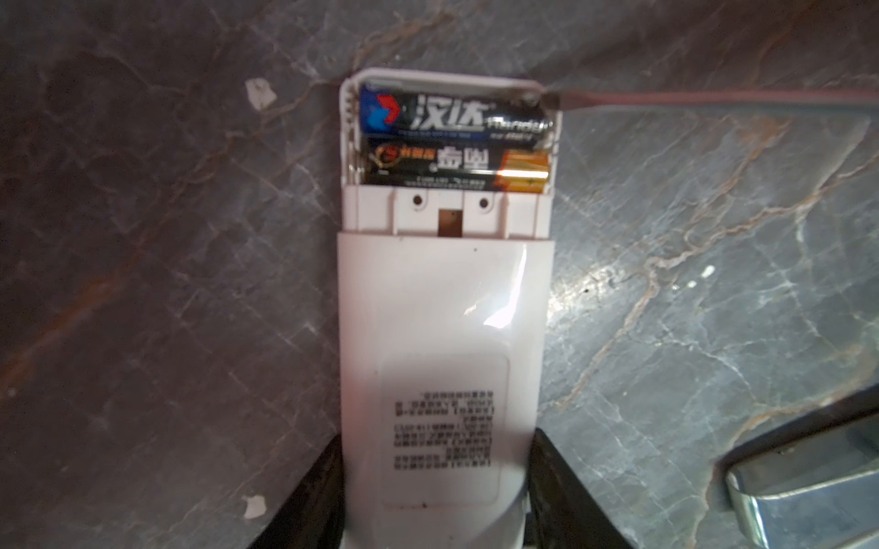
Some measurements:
Prompt: To have my jaws aim straight at the white remote control seen at column 442, row 304, which way in my camera view: up or down?
Response: Up.

Prompt: how far left or right do the fingers have to go to be in line with the white remote control seen at column 442, row 304
Response: Looks like 0.002 metres to the right.

Prompt: The white remote control seen at column 442, row 304 is how far from the camera?
Response: I'd say 0.073 metres.

